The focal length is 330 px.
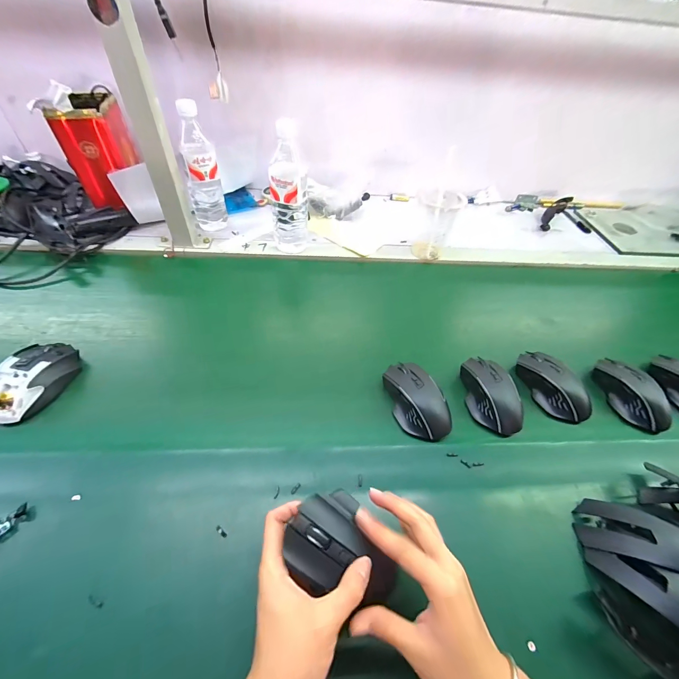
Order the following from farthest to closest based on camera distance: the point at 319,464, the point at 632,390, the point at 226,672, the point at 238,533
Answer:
the point at 632,390, the point at 319,464, the point at 238,533, the point at 226,672

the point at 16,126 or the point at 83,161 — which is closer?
the point at 83,161

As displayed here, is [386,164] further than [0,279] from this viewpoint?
Yes

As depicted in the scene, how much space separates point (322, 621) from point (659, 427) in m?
0.513

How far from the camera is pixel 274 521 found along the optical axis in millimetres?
281

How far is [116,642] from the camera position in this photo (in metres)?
0.285

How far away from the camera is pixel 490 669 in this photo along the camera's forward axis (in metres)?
0.230

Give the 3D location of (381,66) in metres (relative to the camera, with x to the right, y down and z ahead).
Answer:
(0.090, -0.583, 0.699)

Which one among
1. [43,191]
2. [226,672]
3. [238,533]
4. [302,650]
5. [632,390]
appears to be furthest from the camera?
[43,191]

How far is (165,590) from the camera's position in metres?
0.309

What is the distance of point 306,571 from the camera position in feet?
0.830

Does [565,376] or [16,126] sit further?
[16,126]

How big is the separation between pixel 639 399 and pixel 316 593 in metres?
0.501

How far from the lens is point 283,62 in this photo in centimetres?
67.7

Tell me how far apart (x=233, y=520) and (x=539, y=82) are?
1.023 m

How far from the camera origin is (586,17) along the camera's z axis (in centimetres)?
63.5

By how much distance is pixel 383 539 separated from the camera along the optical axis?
262mm

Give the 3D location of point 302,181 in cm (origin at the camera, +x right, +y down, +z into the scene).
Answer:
(-6.4, -27.5, 56.9)

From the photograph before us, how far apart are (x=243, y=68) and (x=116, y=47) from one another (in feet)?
1.046

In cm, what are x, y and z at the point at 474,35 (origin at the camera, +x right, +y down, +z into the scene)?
(27.3, -61.7, 66.2)

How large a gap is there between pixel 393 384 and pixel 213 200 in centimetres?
51.8

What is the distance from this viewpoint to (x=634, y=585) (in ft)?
1.014

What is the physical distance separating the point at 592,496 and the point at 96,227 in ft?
2.972
